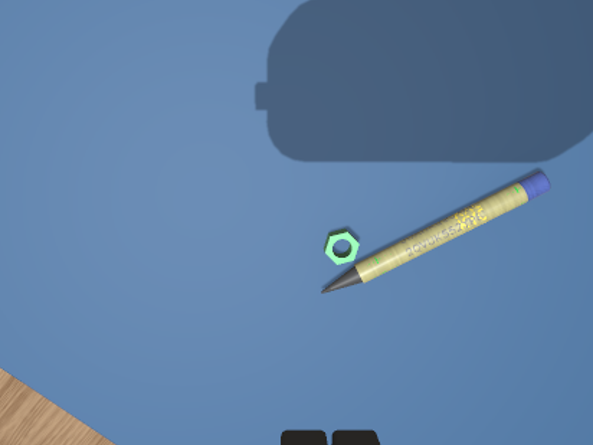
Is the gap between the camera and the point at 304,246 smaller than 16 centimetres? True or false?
false

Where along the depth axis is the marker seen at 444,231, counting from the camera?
Roughly 28.9 centimetres from the viewpoint.

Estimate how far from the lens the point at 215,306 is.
Its depth is about 30.3 centimetres.

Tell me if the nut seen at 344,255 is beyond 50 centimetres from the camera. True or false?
false

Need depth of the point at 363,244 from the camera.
30.0 centimetres from the camera.

